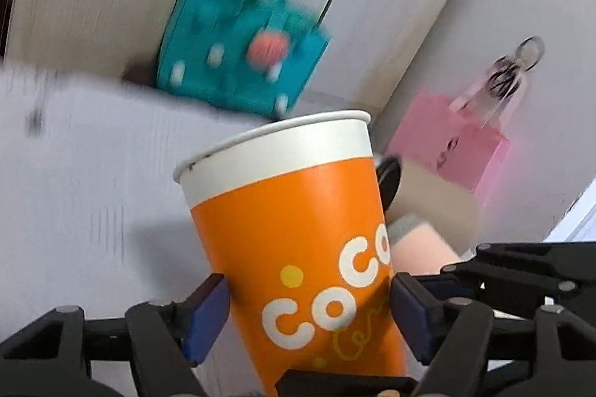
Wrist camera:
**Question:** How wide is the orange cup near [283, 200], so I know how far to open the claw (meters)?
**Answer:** 0.065

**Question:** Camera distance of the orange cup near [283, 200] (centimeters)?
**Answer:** 13.6

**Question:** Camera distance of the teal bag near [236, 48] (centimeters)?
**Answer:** 75.0

